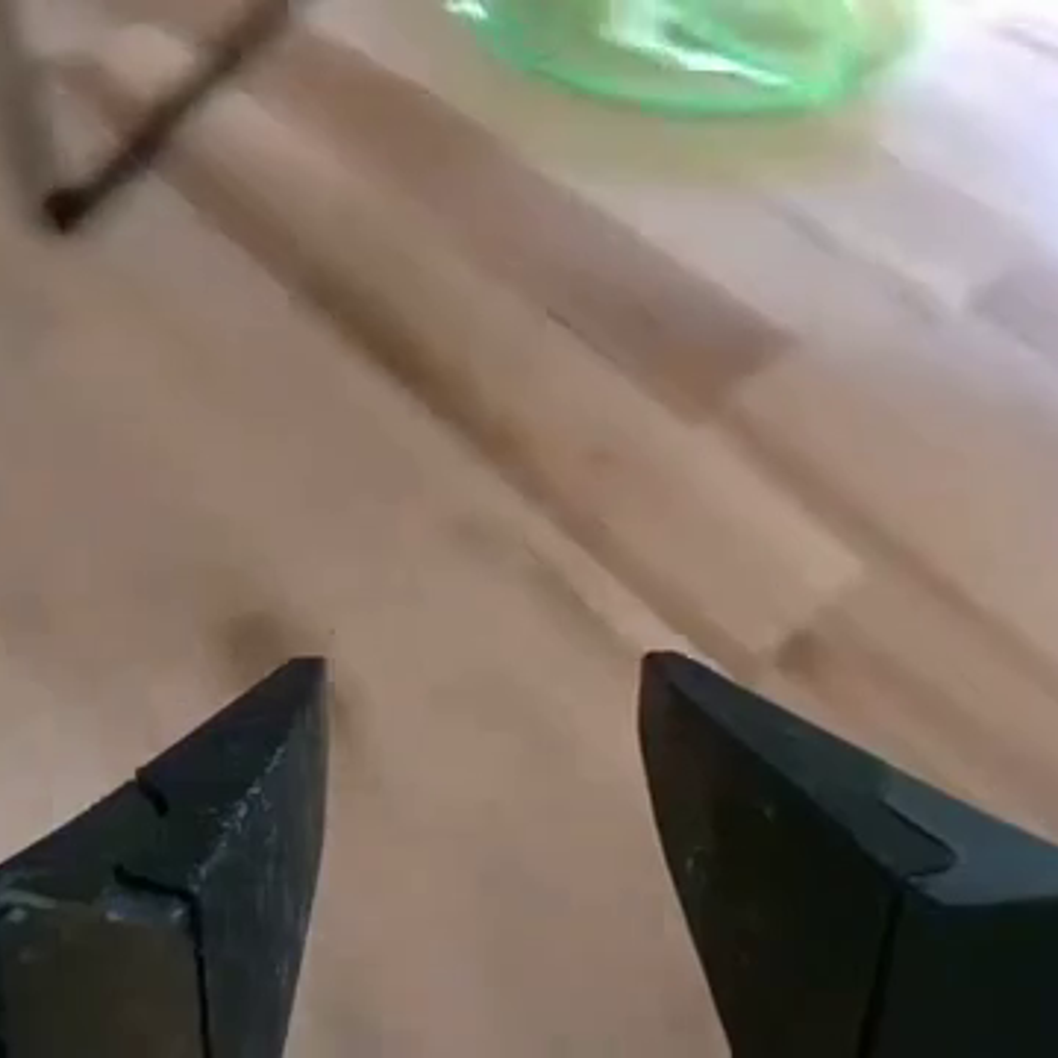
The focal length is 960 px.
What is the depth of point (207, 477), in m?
0.208
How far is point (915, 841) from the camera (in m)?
0.064
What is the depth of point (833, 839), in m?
0.067
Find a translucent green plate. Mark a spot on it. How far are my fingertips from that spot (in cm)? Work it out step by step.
Where the fingertips would meet: pixel (494, 694), depth ≈ 10.9 cm
Translucent green plate: pixel (692, 45), depth ≈ 31.4 cm
Ahead = object depth - fingertip depth = 31.4 - 10.9 = 20.5 cm
Right of the fingertips ≈ 8.6 cm
Down from the fingertips ≈ -17.9 cm
Distance = √(ahead² + right² + down²) = √(20.5² + 8.6² + (-17.9)²) = 28.5 cm
